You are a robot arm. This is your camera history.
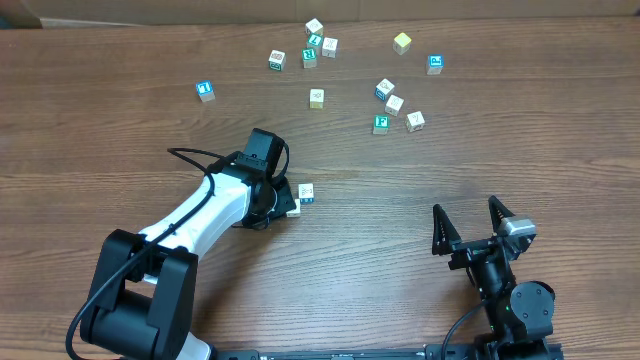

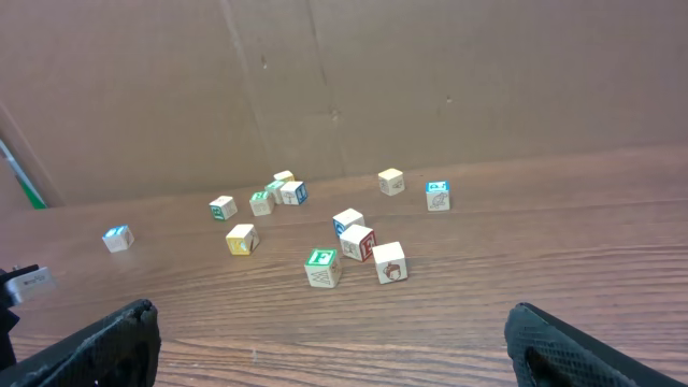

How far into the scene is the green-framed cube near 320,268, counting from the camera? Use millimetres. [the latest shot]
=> 378 millimetres
